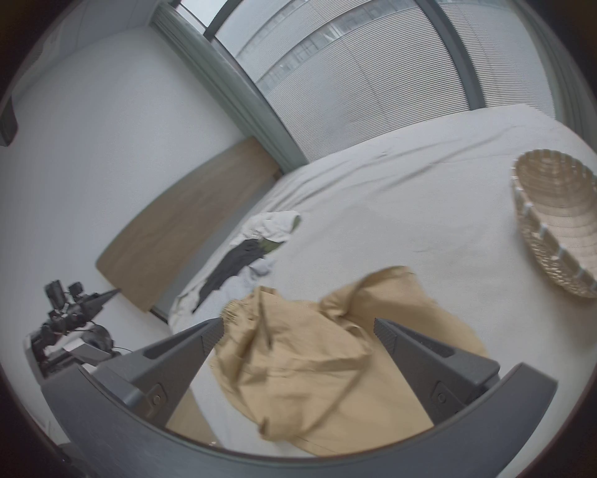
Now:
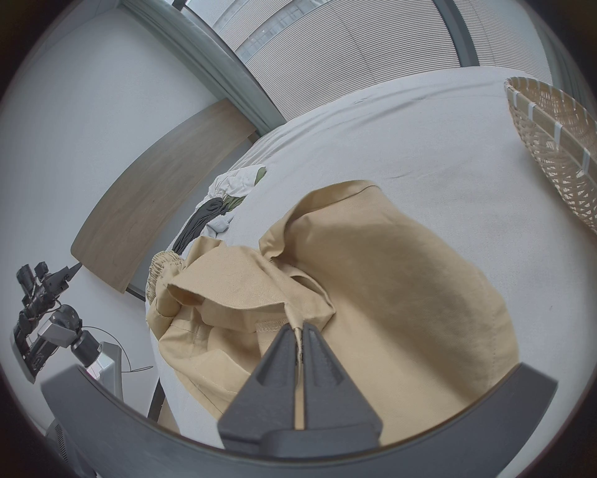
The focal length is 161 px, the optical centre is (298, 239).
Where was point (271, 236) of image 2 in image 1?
[336, 299]
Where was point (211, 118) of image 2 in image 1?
[239, 155]
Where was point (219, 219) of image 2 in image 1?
[260, 262]
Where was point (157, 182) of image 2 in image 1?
[188, 212]
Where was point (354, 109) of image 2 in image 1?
[378, 164]
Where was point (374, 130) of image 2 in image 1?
[400, 197]
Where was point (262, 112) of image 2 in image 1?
[284, 150]
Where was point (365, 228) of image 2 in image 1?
[405, 305]
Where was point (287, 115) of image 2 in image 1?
[306, 152]
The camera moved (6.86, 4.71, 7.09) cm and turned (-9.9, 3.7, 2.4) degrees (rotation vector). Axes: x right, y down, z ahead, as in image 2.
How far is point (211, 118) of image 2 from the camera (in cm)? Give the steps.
Same point in image 1: (239, 155)
Lens distortion: too large to triangulate
Depth ≈ 92.3 cm
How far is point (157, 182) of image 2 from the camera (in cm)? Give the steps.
Same point in image 1: (188, 212)
Lens distortion: too large to triangulate
Depth ≈ 70.8 cm
